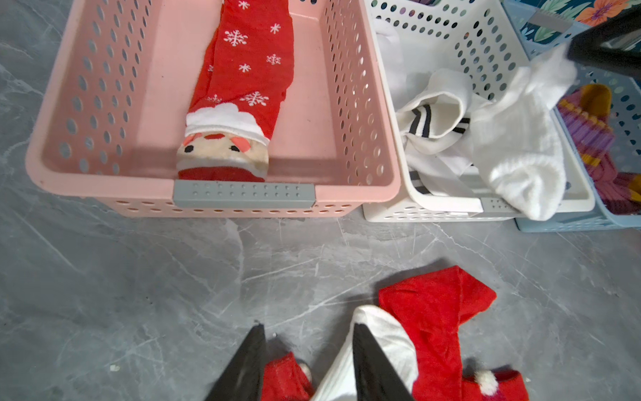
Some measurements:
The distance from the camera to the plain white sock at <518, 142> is 0.203 m.
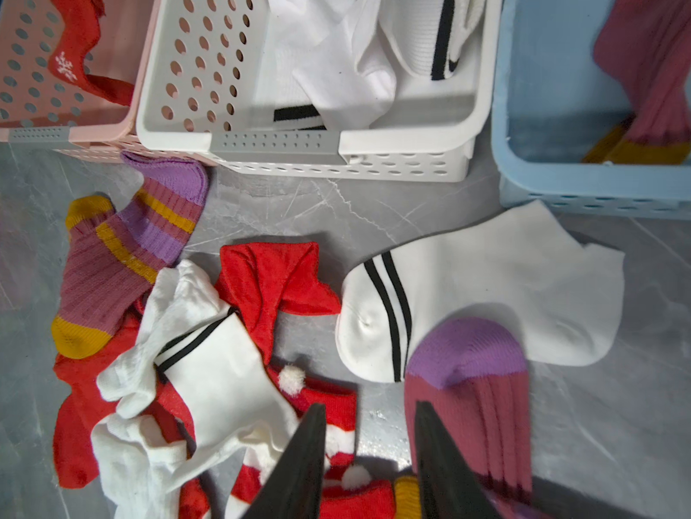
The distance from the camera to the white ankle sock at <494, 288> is 0.179 m.
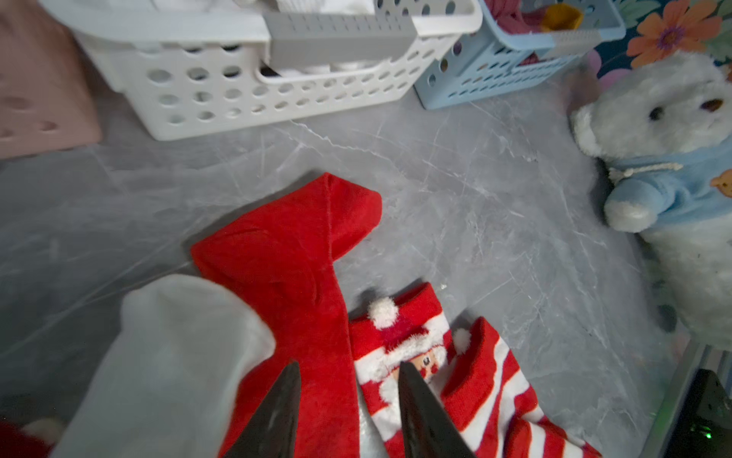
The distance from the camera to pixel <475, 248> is 0.228 m.
